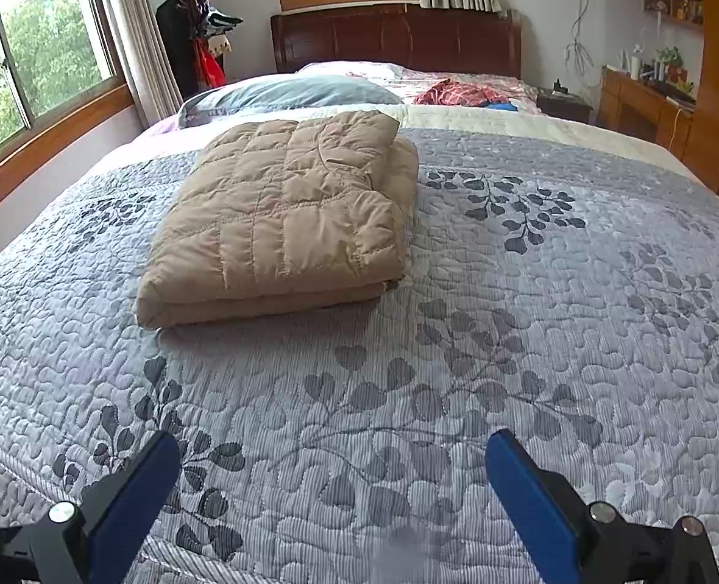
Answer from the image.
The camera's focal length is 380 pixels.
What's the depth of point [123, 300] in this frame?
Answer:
35.1 cm.
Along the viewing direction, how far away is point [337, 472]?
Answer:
21.4 cm.
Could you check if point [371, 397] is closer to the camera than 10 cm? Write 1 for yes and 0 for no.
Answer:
0
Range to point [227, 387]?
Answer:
26.6 cm.
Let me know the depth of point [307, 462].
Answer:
22.1 cm.
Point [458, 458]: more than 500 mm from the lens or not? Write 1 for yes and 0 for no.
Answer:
0
